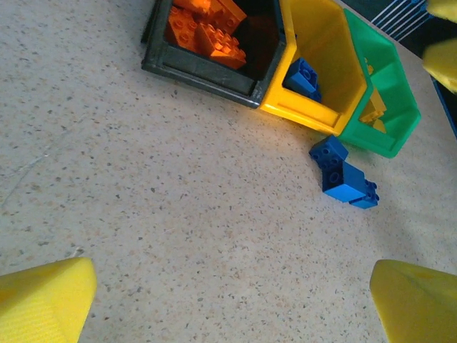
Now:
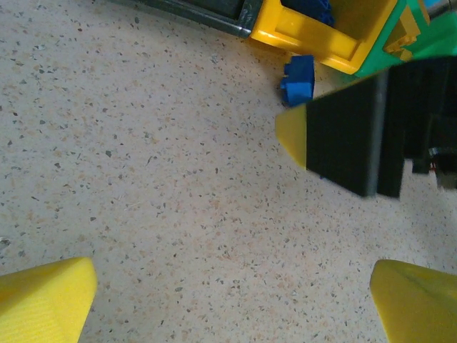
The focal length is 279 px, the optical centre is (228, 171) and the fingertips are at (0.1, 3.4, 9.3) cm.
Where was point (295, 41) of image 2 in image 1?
[292, 111]
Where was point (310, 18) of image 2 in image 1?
[303, 96]
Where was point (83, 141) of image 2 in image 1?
[136, 179]
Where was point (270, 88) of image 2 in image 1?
[272, 145]
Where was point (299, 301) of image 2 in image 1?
[294, 320]
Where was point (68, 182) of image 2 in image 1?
[124, 209]
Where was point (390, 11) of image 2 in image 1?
[362, 93]
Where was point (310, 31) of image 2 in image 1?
[303, 105]
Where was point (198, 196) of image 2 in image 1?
[216, 226]
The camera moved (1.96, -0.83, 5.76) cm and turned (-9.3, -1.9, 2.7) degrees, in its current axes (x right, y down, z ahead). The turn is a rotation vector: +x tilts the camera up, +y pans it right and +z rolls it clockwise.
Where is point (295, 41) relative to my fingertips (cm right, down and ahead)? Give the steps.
Same point in image 1: (292, 111)
Lens distortion: small, but the point shifts too little to triangulate reliably
Estimated depth ≈ 22.7 cm
Right of the camera = (x - centre x) · depth / focal length = (295 - 228) · 22.7 / 279 = 5.5 cm
Down from the camera = (y - centre y) · depth / focal length = (41 - 171) · 22.7 / 279 = -10.6 cm
Offset = (right, down, depth) - fingertips = (5.5, -10.6, 22.7) - (0.1, 3.4, 9.3) = (5.4, -14.0, 13.4) cm
Between the fingers? no
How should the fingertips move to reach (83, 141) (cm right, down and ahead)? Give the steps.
Same point in image 1: (136, 179)
Lens distortion: small
Without the rotation = (136, 179) rotated by (9.3, 1.9, -2.7) degrees = (145, 138)
Parallax in x = 145 - 83 = 62 px
Pixels from centre = 145 - 228 = -83 px
Depth = (focal length · move right - pixels from centre · move ahead) / parallax = (279 · 1.96 - (-83) · 5.76) / 62 = (546.84 - (-478.08)) / 62 = 1024.92 / 62 = 16.5 cm
Right of the camera = (x - centre x) · depth / focal length = (83 - 228) · 16.5 / 279 = -8.6 cm
Down from the camera = (y - centre y) · depth / focal length = (141 - 171) · 16.5 / 279 = -1.8 cm
Offset = (right, down, depth) - fingertips = (-8.6, -1.8, 16.5) - (0.1, 3.4, 9.3) = (-8.7, -5.2, 7.2) cm
Between the fingers? no
